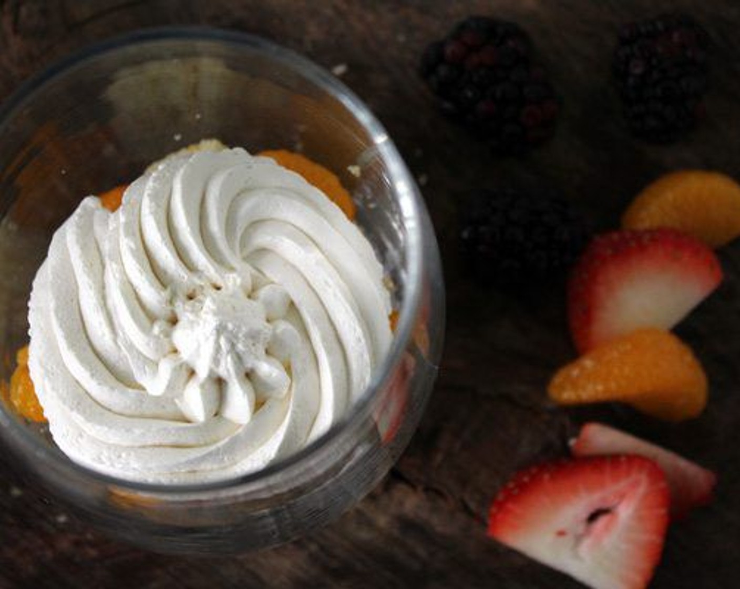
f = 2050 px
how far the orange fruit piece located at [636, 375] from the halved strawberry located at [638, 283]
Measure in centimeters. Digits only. 2.1
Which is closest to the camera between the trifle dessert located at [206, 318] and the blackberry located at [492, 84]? trifle dessert
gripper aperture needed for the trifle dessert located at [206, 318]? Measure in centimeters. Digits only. 6.6
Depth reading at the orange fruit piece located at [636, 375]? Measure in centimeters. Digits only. 42.0
